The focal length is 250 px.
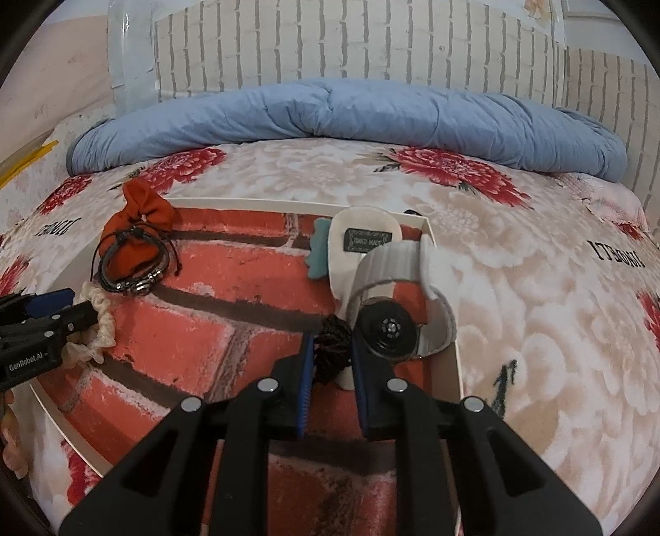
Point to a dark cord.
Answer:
[332, 344]

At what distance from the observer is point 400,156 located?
44.6 centimetres

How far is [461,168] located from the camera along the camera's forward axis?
0.42m

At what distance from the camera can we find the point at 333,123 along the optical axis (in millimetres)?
488

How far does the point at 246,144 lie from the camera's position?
52.6cm

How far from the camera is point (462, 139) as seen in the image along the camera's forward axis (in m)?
0.47

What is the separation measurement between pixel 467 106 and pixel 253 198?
0.56 m

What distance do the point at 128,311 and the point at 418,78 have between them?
106.2cm

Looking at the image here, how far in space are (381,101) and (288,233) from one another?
1.479 feet

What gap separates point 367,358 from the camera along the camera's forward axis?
9.3 cm

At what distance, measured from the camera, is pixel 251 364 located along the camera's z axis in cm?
13.8

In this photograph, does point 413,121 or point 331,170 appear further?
point 413,121

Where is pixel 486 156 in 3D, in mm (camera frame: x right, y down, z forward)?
(372, -273, 478)

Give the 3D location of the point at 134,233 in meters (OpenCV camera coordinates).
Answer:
(-0.176, -0.033, 0.176)

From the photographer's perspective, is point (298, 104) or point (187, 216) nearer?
point (187, 216)

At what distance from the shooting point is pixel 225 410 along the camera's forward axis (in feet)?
0.22

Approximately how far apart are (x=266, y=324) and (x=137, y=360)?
0.10 meters

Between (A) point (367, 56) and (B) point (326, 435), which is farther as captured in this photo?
(A) point (367, 56)
